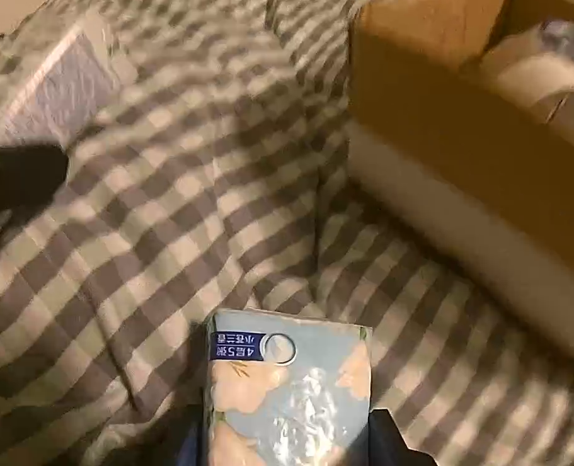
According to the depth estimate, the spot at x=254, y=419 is 9.4 centimetres from the camera.
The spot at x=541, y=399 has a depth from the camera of 13.8 centimetres.
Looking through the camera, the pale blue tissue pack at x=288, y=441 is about 9.3 centimetres away.
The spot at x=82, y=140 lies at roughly 13.9 centimetres from the camera.
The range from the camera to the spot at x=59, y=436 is 9.0 centimetres.
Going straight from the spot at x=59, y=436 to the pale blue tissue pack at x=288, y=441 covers 6.9 centimetres.
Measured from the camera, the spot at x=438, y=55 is 11.7 centimetres away.
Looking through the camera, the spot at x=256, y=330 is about 10.6 centimetres away.
